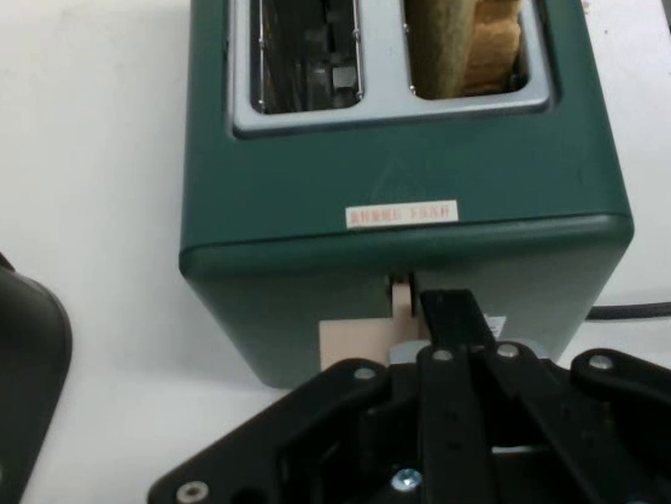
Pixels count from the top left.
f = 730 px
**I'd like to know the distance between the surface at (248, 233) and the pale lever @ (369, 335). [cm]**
4.2 cm

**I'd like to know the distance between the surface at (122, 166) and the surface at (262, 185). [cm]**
20.5 cm

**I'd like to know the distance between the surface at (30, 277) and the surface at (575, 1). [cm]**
27.7 cm

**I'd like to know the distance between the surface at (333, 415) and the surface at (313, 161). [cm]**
9.0 cm

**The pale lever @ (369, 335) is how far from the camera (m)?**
0.193 m

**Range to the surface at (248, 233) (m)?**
0.196 m

